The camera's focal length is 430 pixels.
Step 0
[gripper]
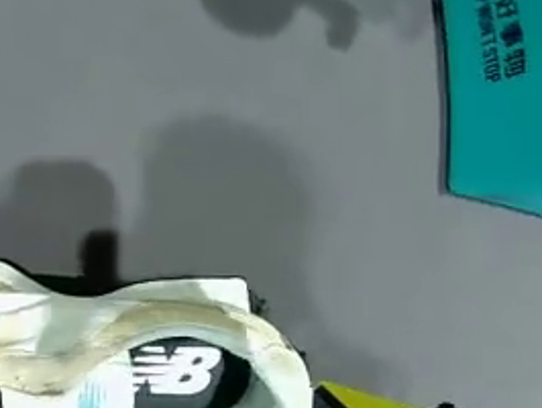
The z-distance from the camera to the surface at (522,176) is 27.0 cm.
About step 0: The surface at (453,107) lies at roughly 34.3 cm from the camera.
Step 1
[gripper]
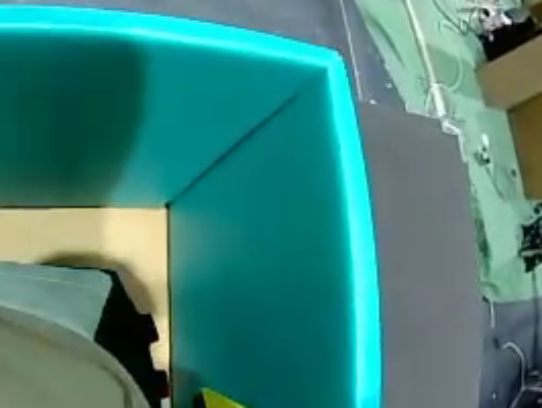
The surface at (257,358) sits 12.4 cm from the camera.
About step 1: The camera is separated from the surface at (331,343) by 9.5 cm.
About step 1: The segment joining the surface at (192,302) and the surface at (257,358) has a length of 5.8 cm.
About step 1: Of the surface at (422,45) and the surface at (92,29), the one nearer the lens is the surface at (92,29).
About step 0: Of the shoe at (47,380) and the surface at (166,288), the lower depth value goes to the shoe at (47,380).
